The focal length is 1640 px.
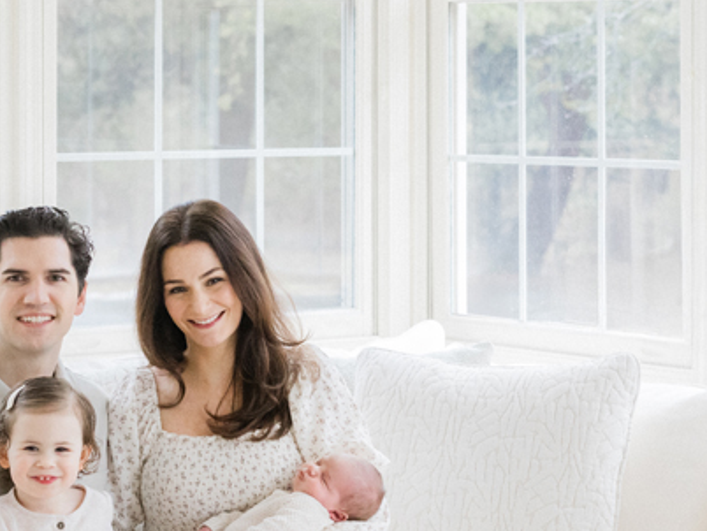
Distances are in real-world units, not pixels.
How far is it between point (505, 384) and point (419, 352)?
21.5 inches

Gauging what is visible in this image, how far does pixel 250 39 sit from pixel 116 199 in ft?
1.86

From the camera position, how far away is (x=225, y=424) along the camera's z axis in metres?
2.80

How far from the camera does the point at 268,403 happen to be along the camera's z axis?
2.82 meters

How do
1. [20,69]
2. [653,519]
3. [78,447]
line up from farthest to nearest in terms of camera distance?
[20,69], [653,519], [78,447]

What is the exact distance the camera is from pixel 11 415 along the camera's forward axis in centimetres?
249

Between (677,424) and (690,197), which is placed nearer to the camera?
(677,424)

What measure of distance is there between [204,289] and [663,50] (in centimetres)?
169

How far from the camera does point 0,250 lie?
266 cm

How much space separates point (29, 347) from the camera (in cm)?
265

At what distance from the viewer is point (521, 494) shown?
307 cm

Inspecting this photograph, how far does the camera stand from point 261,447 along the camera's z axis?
2792 millimetres

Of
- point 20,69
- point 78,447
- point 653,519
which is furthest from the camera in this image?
point 20,69

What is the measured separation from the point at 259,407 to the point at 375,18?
1.89m

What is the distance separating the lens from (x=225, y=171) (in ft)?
13.9

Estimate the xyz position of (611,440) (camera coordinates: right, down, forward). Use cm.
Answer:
(48, 33, 309)

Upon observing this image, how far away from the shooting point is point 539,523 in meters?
3.05

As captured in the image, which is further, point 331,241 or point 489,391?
point 331,241

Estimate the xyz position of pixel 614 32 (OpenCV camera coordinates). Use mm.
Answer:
(648, -579, 4104)

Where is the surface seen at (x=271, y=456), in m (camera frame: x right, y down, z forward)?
(-0.14, 0.32, 2.79)

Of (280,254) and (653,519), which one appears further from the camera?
(280,254)

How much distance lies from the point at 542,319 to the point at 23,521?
2.08m

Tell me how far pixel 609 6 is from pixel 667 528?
5.02 feet
